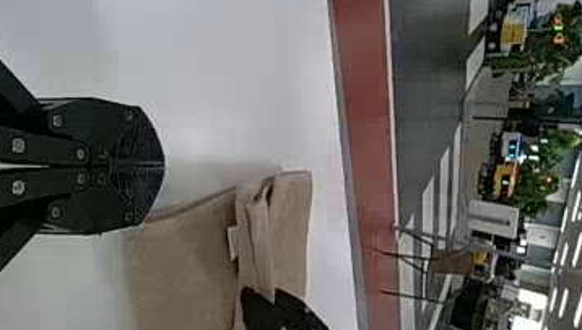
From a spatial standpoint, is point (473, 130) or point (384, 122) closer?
point (384, 122)

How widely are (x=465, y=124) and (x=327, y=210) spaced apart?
22.350ft

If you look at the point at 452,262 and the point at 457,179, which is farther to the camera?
the point at 457,179

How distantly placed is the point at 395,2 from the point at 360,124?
1170 mm

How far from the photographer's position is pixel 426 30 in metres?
3.887

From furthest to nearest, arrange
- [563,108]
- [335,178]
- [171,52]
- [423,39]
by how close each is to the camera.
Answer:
1. [563,108]
2. [423,39]
3. [335,178]
4. [171,52]

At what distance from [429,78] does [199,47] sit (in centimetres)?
445.1

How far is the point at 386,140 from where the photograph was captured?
3235 mm

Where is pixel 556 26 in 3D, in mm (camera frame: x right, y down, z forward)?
(5963, -3105, 8001)

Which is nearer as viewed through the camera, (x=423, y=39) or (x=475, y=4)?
(x=423, y=39)

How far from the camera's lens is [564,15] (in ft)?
27.640

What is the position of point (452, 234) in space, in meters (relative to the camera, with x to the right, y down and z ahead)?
(3.090, 1.339, 6.788)

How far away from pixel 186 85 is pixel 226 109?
0.056 meters

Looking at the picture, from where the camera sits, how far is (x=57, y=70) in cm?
22.3

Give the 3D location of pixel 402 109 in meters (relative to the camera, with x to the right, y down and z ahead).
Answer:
(1.101, -0.548, 3.518)

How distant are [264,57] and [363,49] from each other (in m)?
2.365

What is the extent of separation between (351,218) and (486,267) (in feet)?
24.633

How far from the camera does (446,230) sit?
247.13 inches

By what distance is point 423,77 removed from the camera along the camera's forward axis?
13.277ft

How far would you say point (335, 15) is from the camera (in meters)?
2.159

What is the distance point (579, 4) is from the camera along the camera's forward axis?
8.550 metres

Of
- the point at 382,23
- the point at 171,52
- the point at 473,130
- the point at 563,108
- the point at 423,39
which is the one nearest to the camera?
the point at 171,52

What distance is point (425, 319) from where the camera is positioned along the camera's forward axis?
601.3 cm
